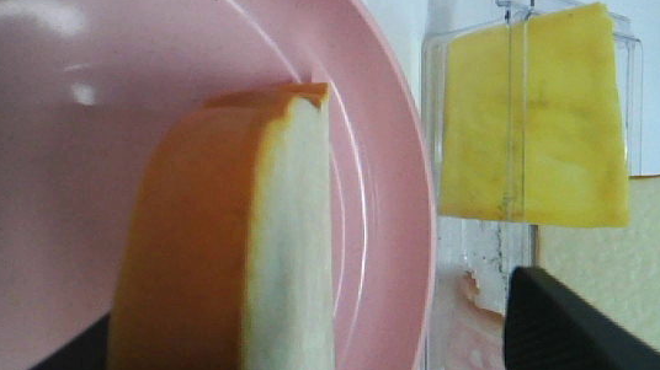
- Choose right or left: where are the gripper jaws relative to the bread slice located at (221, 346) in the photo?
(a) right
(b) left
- (a) right
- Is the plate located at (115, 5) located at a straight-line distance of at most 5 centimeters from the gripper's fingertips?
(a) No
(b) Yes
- (a) No
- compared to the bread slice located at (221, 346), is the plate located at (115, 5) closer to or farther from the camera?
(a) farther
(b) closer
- (a) farther
